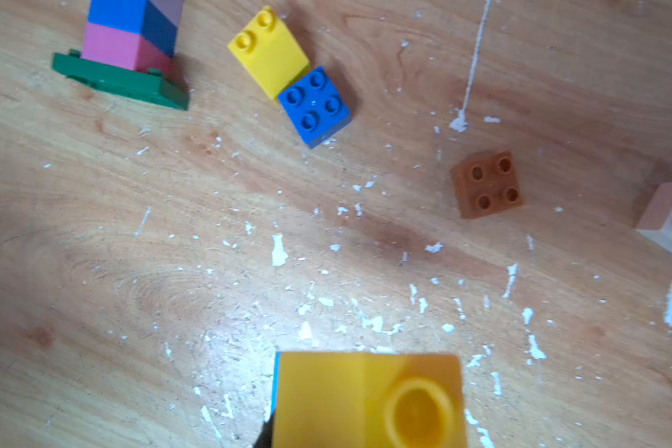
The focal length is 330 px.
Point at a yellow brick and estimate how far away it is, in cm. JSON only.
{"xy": [264, 46], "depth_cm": 18.6}
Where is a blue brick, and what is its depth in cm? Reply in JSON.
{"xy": [313, 103], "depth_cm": 19.4}
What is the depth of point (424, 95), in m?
0.211
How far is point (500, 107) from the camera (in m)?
0.210
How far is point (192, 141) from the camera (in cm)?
21.7
